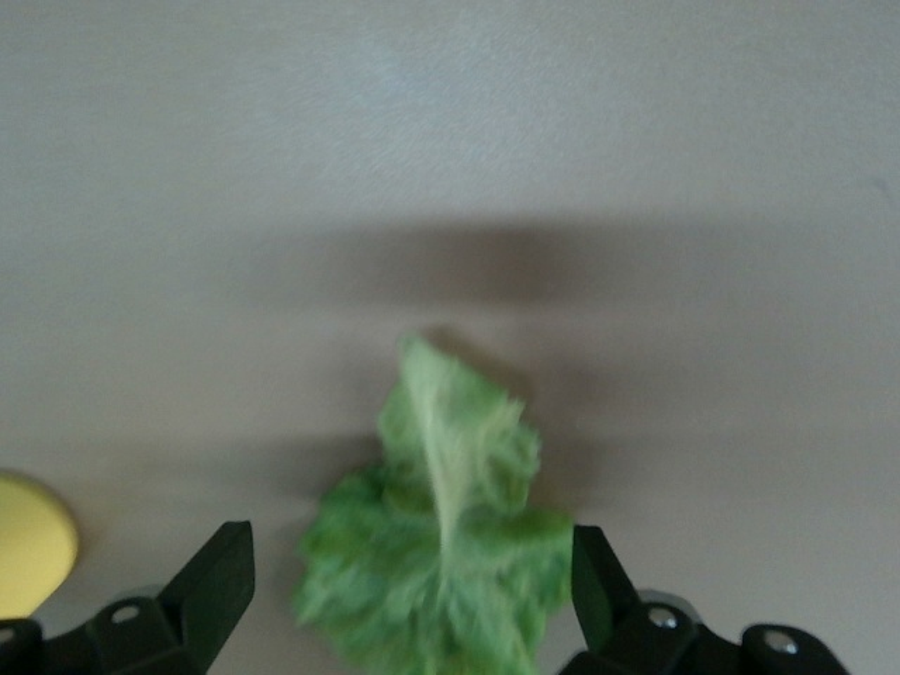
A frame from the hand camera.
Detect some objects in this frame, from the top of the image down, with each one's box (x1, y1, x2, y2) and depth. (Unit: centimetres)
green lettuce leaf: [294, 338, 572, 675], 21.2 cm
yellow round object: [0, 471, 79, 619], 22.0 cm

